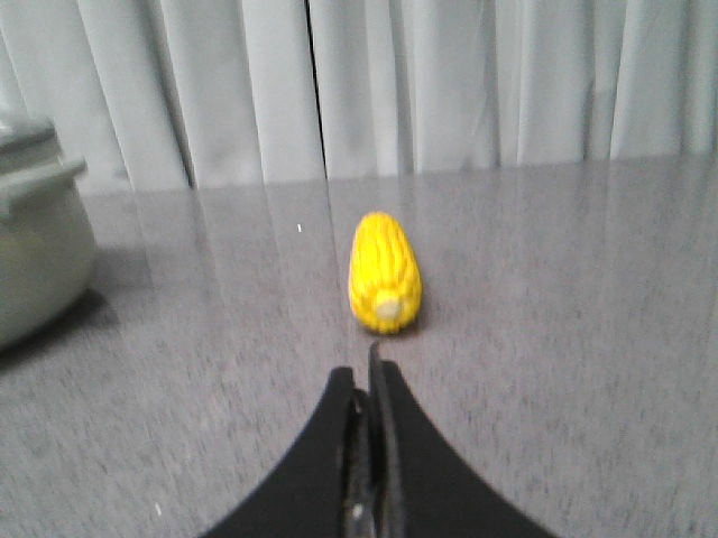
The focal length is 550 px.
> The bright yellow corn cob is to the right of the end effector, true? Return a boolean.
true
> Give the depth of the bright yellow corn cob relative to the camera. Measure in mm. No need to be exact. Tell me briefly.
Around 368 millimetres.
